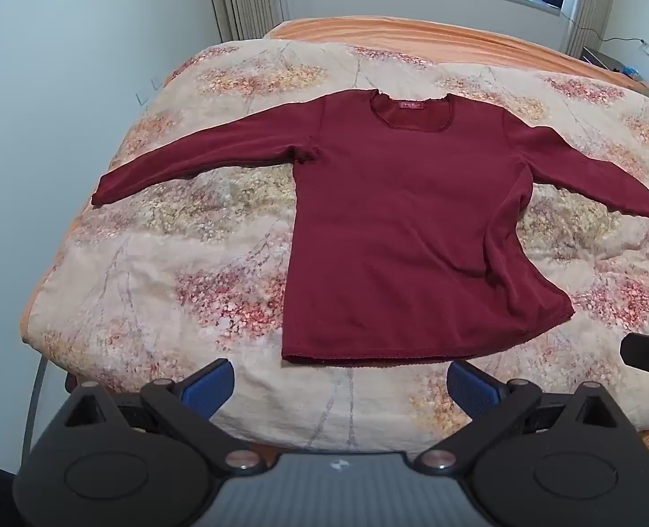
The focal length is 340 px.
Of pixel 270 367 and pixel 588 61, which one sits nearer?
pixel 270 367

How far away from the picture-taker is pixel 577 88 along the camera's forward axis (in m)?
0.65

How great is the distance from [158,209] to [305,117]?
1.019 feet

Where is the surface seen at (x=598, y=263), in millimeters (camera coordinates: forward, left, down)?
(440, -477, -7)

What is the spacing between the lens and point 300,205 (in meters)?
0.49

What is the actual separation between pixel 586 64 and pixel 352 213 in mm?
1737

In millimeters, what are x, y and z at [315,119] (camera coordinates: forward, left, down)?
(588, 20, -272)

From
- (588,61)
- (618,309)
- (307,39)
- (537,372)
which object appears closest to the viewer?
(537,372)

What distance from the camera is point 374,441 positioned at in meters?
0.32

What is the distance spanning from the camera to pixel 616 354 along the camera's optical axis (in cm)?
31.5

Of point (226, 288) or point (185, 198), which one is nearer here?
point (226, 288)

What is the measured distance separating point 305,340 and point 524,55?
152.1cm

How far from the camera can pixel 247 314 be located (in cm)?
39.9

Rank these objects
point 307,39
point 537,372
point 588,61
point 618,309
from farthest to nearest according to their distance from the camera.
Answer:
point 588,61, point 307,39, point 618,309, point 537,372

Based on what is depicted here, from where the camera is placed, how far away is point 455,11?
6.307ft

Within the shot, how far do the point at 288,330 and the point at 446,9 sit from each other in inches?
109.52

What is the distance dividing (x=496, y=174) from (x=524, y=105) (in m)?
0.33

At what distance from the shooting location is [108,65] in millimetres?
1237

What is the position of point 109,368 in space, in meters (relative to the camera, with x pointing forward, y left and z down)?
(0.364, 0.290, 0.135)

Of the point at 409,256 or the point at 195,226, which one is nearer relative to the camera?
the point at 409,256

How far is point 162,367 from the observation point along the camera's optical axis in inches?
14.15

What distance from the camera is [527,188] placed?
44.7 cm

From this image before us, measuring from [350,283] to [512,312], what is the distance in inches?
8.08
